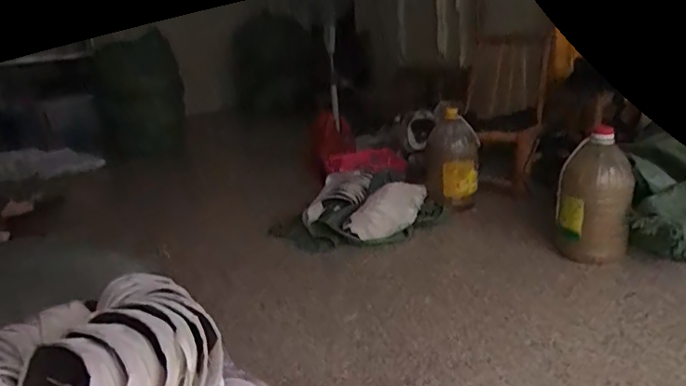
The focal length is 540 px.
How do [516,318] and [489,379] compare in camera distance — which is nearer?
[489,379]

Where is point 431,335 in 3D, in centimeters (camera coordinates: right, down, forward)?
(20.6, 33.3, 125.9)

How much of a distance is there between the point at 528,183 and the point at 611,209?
1.778 ft

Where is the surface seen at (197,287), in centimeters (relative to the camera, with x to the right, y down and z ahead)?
(-34.2, 22.2, 126.0)

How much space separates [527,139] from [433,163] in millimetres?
422

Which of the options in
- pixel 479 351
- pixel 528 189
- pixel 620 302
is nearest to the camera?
pixel 479 351

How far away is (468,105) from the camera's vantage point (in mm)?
2385

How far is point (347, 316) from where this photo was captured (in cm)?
132.0

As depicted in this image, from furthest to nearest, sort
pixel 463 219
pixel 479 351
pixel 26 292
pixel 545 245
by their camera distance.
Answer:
1. pixel 463 219
2. pixel 545 245
3. pixel 479 351
4. pixel 26 292

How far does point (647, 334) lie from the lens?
1267 millimetres

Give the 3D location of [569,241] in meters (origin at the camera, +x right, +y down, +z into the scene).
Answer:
(0.671, 0.145, 1.590)

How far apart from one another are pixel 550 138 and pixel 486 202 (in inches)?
13.92

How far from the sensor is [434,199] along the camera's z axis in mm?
1922

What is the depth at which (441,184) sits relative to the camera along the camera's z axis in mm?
1939

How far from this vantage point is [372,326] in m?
1.284

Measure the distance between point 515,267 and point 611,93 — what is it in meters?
0.893

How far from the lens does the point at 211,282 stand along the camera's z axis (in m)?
1.276

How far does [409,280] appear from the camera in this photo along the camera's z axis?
1485 mm

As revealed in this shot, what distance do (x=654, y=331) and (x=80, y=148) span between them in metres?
1.972

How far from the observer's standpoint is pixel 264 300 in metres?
1.281

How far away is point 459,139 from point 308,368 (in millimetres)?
992

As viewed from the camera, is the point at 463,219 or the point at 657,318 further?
the point at 463,219
